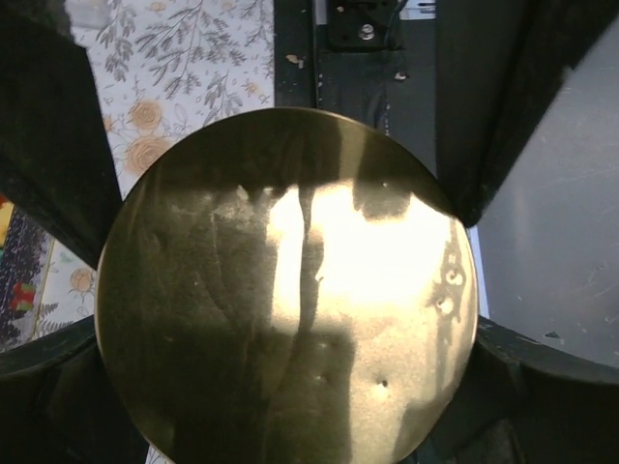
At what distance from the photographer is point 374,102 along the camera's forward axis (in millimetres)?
381

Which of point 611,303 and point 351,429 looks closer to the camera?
point 351,429

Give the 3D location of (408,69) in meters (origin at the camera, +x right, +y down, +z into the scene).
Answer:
(0.092, -0.152, 0.391)

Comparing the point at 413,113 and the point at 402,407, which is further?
the point at 413,113

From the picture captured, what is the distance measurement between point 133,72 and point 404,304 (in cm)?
38.1

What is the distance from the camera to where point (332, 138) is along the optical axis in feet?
0.309

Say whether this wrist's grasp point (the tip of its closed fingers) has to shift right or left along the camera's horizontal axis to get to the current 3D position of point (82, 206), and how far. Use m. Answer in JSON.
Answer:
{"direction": "left", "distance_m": 0.041}

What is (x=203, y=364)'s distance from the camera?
82mm

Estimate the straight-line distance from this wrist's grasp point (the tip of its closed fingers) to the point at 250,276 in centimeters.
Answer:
6.4

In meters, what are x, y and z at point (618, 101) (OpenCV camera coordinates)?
(0.290, -0.122, 0.396)

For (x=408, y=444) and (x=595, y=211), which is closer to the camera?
(x=408, y=444)

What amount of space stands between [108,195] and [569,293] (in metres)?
0.361

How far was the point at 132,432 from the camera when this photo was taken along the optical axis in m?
0.099

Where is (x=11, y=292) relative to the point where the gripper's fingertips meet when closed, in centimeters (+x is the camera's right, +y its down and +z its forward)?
(-20.2, 2.2, 13.2)

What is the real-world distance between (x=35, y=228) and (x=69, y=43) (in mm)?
269

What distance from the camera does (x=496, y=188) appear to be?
3.41 inches

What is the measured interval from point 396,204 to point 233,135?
39 mm

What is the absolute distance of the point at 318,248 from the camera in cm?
8.8

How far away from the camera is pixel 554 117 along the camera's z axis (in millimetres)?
387

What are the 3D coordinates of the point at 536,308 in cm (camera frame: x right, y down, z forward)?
(18.2, 6.2, 33.6)

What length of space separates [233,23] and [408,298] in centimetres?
39.2

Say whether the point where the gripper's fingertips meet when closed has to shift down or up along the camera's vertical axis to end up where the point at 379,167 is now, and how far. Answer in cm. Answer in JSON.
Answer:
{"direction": "up", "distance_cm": 3.5}

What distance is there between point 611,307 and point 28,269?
456mm

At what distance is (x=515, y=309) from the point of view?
1.099ft

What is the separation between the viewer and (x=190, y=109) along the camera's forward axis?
14.61 inches

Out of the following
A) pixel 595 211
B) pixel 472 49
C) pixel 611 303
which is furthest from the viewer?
pixel 595 211

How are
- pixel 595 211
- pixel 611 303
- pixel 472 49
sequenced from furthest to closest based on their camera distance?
1. pixel 595 211
2. pixel 611 303
3. pixel 472 49
